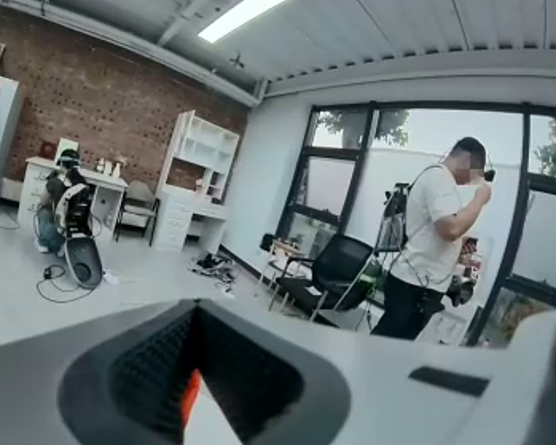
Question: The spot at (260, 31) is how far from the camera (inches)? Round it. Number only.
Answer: 83

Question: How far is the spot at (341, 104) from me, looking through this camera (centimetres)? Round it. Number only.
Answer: 294

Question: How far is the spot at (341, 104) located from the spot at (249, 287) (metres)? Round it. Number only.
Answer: 2.48

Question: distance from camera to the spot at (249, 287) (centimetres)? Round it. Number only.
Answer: 270

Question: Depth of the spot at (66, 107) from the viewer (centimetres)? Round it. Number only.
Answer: 181

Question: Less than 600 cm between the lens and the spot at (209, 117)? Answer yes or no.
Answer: Yes.

